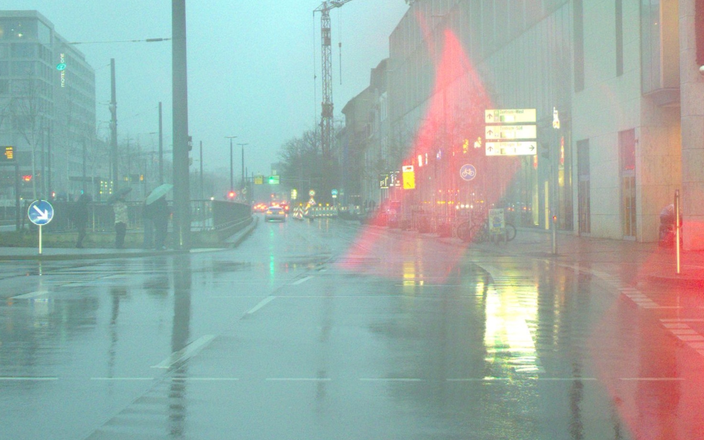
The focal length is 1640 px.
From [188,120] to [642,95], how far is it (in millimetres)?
15500

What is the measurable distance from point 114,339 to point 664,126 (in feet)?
65.4

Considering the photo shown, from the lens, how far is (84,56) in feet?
129

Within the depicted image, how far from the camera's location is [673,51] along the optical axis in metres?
48.3

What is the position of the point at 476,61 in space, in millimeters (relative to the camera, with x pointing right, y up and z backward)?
(4291, 5462, -56641)

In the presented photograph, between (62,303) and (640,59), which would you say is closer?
(62,303)

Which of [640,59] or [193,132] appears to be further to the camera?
[640,59]

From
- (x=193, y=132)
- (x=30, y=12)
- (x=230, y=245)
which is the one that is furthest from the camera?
(x=230, y=245)

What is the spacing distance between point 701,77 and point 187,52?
1418 centimetres

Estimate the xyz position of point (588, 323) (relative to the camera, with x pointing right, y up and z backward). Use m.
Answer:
(8.18, -3.55, -56.63)

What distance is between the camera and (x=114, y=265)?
3970cm

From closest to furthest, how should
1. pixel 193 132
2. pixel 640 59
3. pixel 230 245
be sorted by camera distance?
pixel 193 132, pixel 230 245, pixel 640 59

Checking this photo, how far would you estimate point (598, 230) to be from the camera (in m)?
56.4

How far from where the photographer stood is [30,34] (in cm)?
3906

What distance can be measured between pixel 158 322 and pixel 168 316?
277mm

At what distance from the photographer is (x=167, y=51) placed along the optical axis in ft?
130

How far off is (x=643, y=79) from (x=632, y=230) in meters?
5.13

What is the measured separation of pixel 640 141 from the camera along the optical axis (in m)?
56.1

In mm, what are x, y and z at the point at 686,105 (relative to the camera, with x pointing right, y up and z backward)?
(10318, 3525, -50493)

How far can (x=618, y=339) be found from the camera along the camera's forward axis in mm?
56119

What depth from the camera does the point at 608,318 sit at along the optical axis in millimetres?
56663

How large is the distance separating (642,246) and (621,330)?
2.92 m

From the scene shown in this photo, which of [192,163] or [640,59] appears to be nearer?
[192,163]
